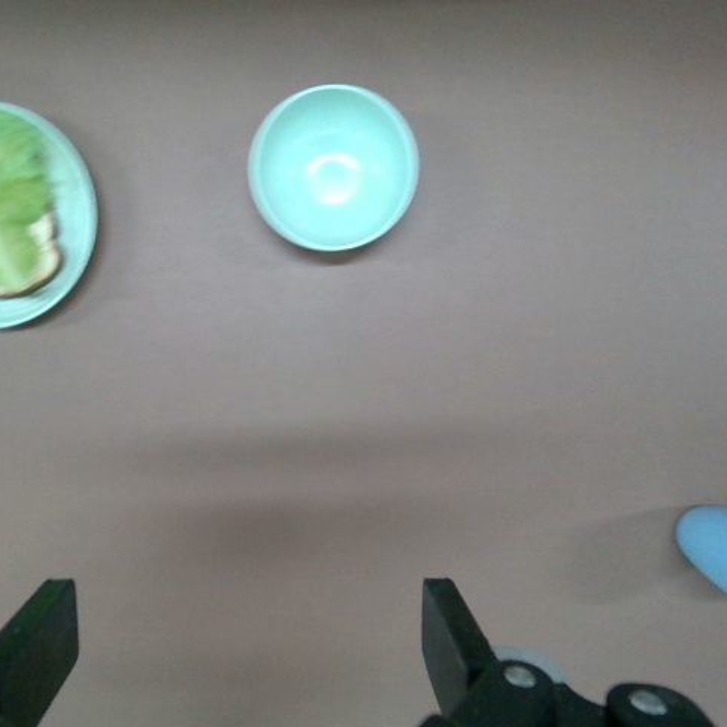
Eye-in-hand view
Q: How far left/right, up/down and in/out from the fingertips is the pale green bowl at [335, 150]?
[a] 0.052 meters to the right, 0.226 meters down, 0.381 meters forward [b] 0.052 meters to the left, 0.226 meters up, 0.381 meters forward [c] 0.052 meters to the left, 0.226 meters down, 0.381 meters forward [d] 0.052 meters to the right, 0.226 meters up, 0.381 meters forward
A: d
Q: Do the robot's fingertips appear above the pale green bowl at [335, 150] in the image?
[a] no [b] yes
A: a
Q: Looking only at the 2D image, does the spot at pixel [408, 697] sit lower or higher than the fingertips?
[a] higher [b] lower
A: b
